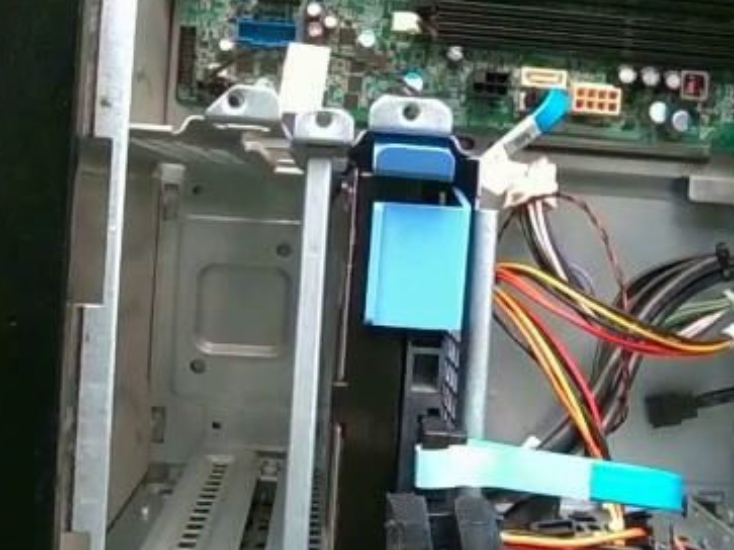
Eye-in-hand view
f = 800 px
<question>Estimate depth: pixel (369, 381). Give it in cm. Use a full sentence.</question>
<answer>Seen from the camera, pixel (369, 381) lies at a depth of 17.4 cm.</answer>
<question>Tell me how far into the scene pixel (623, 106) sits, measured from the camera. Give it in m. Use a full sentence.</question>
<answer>From the viewpoint of this photo, pixel (623, 106) is 0.306 m away.</answer>
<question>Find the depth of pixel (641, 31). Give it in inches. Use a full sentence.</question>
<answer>Measured from the camera, pixel (641, 31) is 11.8 in away.</answer>
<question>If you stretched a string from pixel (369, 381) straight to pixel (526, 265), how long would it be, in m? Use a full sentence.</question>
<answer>Between pixel (369, 381) and pixel (526, 265), the distance is 0.139 m.</answer>
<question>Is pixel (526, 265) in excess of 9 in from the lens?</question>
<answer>Yep</answer>
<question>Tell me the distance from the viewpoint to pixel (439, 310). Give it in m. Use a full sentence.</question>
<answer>From the lens, pixel (439, 310) is about 0.169 m away.</answer>
